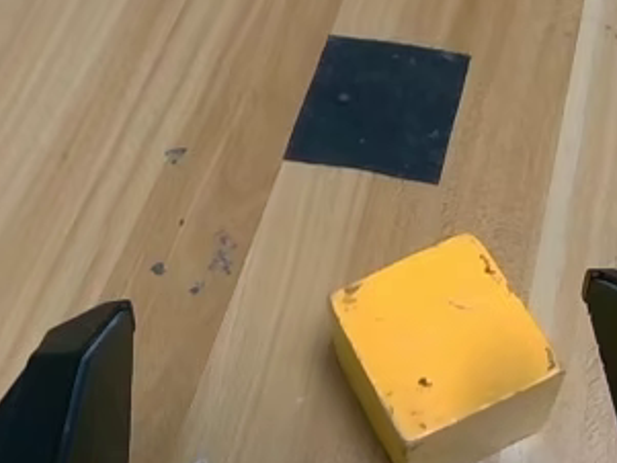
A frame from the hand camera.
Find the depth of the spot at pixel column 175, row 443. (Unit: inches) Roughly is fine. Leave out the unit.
8
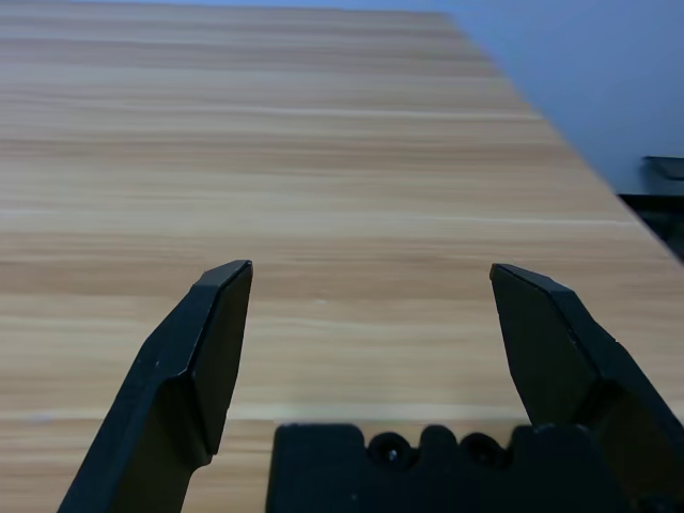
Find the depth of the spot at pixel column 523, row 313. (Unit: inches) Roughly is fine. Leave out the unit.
4
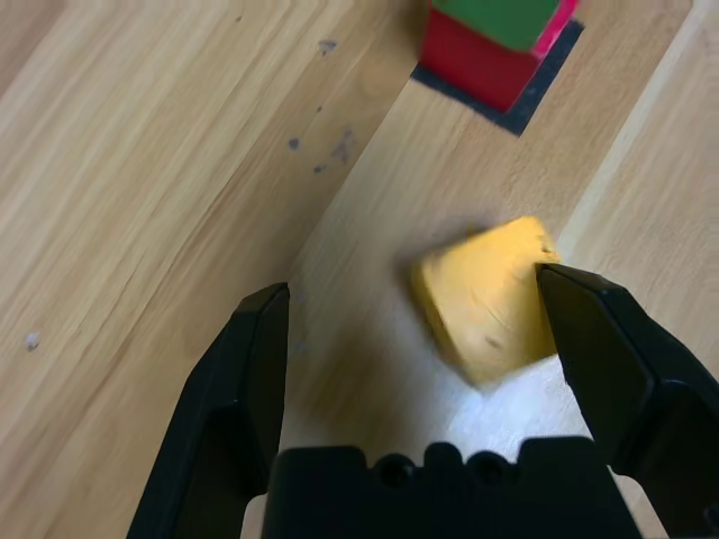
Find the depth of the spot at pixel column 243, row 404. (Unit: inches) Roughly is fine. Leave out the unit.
3
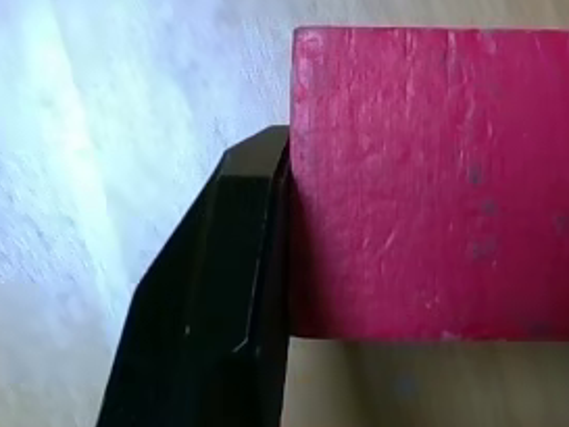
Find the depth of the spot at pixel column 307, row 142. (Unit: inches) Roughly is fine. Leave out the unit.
4
